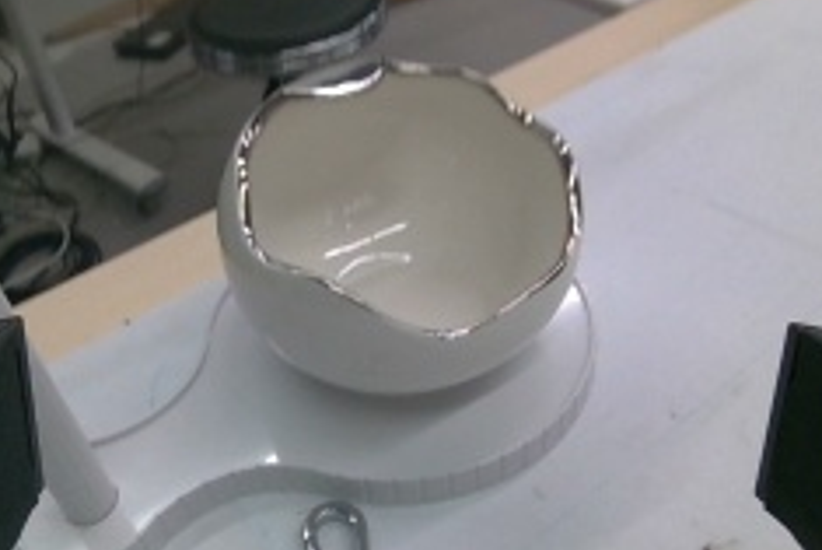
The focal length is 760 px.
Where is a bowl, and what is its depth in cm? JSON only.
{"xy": [400, 215], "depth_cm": 33.0}
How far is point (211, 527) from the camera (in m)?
0.283
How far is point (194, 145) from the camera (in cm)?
182.3
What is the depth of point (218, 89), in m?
2.027
